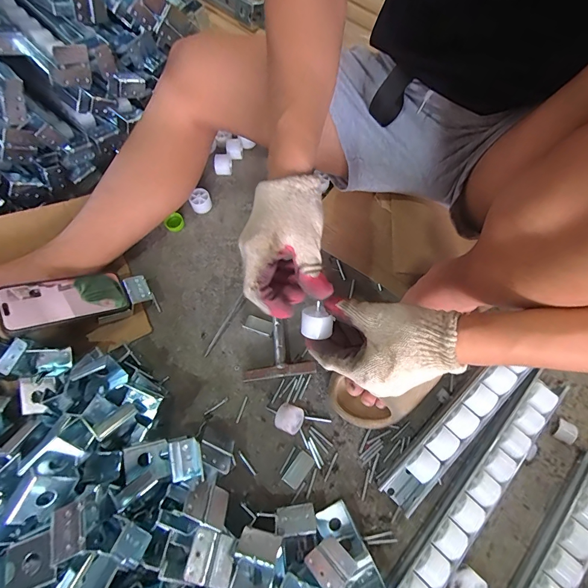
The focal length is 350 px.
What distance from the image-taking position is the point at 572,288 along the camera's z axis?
0.776ft

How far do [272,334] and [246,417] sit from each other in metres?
0.123

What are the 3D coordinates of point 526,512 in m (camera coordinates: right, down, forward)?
(0.301, 0.284, 0.448)

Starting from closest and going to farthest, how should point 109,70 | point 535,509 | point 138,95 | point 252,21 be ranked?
point 535,509
point 109,70
point 138,95
point 252,21

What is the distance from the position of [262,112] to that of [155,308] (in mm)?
339

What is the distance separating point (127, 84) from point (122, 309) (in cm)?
35.8

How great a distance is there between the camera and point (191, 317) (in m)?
0.537

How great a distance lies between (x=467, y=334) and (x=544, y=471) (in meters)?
0.332

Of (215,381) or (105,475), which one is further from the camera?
(215,381)

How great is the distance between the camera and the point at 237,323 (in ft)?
1.754

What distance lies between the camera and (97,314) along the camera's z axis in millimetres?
484

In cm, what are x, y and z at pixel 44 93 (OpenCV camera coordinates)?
(-40.2, -32.4, 55.6)

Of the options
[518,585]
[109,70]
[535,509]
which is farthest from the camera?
[109,70]

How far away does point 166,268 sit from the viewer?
56.5cm

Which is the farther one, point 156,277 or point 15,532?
point 156,277

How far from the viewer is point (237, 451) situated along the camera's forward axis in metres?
0.470

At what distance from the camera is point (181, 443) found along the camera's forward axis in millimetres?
401

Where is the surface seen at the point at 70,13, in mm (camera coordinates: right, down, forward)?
(-327, -410, 505)

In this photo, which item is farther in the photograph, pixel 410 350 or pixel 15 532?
pixel 15 532

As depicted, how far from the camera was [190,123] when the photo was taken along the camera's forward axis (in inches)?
19.73

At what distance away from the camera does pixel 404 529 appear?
44.3 cm

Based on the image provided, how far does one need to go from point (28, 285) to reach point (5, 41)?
338mm

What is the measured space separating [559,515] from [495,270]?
361 millimetres
